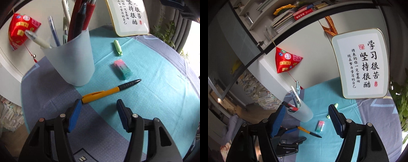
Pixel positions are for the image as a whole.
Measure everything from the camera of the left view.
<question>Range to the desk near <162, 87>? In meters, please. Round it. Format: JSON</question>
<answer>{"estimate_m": 0.13}</answer>
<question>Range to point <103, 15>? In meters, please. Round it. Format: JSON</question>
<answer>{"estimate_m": 0.44}</answer>
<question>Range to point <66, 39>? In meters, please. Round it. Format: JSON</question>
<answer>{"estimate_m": 0.11}</answer>
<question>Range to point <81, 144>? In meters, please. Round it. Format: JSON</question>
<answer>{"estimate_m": 0.09}</answer>
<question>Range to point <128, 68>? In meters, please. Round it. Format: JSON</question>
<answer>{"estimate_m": 0.15}</answer>
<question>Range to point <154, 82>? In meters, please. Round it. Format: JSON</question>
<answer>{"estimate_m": 0.14}</answer>
